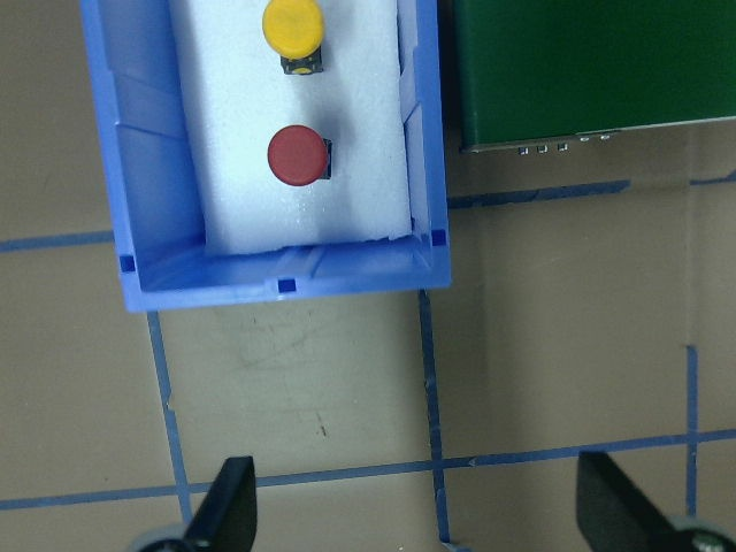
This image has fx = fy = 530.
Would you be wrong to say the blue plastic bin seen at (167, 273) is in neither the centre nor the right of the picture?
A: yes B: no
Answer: B
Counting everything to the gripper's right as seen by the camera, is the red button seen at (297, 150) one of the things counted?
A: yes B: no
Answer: B
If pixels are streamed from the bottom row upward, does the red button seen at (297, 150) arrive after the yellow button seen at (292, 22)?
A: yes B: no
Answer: B
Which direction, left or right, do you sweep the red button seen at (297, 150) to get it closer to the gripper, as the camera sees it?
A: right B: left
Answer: A
